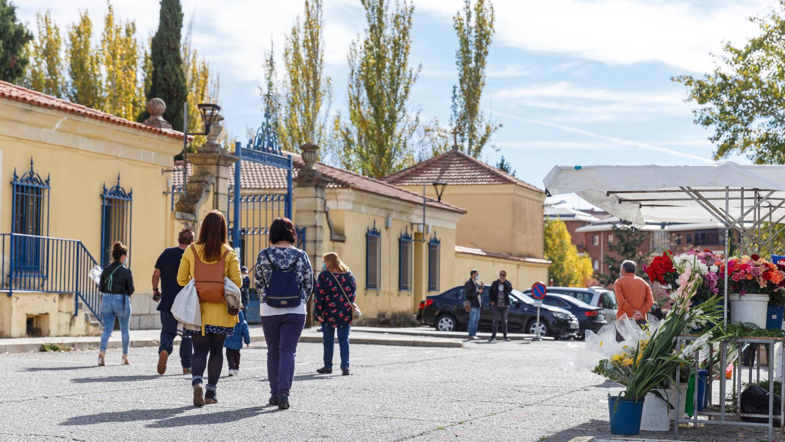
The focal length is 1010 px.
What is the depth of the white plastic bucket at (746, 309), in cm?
827.3
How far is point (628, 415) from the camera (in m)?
7.992
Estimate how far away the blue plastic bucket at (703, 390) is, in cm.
868.0
